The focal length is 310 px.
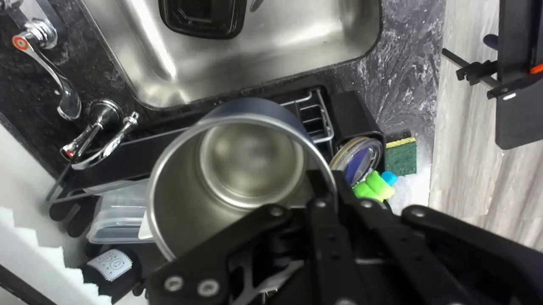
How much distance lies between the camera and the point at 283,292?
0.08m

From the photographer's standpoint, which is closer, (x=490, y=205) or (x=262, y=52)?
(x=262, y=52)

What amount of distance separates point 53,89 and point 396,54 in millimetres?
522

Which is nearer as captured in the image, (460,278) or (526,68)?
(460,278)

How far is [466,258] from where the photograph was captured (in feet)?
0.34

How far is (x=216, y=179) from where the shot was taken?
0.22 metres

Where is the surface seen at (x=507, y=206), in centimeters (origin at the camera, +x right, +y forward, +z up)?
(149.9, 198.1, -33.2)

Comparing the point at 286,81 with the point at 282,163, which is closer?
the point at 282,163

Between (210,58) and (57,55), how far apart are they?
0.811ft

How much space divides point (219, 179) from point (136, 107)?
14.49 inches

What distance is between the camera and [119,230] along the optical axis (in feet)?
1.56

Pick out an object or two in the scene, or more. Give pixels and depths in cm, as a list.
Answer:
- navy metal mug (250, 165): 22.7 cm

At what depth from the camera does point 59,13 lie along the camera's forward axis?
0.44 metres

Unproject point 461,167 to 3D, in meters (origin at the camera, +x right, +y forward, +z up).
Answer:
(1.071, 1.756, -0.075)

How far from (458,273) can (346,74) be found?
419 millimetres

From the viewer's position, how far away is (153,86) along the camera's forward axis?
565 millimetres

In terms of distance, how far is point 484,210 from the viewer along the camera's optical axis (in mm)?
2001

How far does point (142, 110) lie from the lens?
1.719 feet
